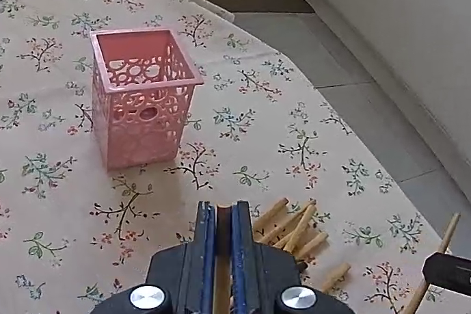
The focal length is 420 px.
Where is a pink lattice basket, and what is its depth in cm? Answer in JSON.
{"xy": [137, 107], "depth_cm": 31.9}
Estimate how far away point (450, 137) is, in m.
0.848
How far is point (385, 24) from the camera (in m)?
0.982
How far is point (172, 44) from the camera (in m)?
0.362
